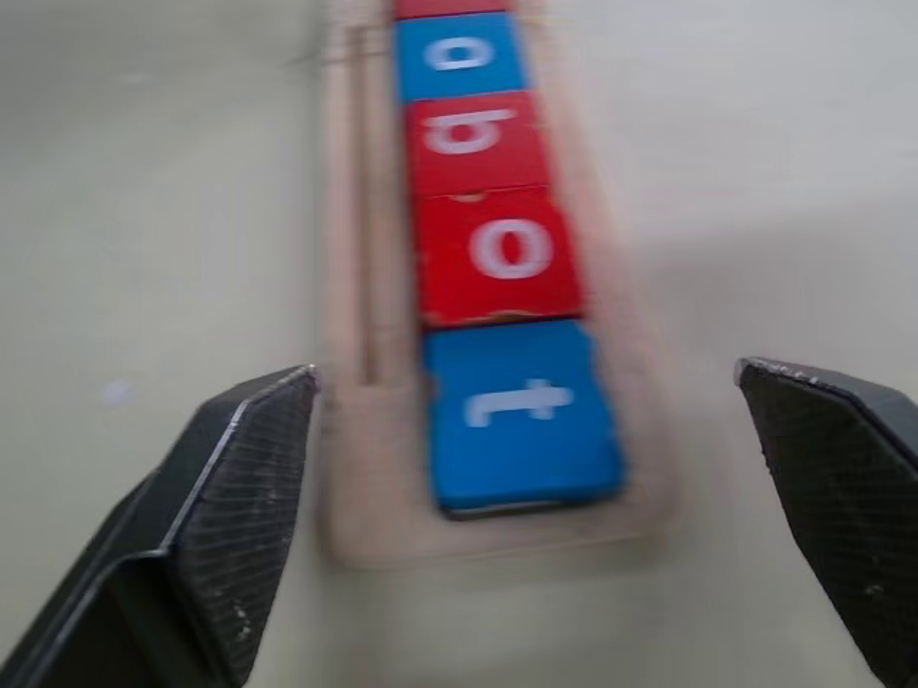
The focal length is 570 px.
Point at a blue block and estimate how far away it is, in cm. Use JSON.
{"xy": [521, 416], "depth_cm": 10.0}
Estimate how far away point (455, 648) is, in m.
0.089
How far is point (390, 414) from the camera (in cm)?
10.4
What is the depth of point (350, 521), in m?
0.098
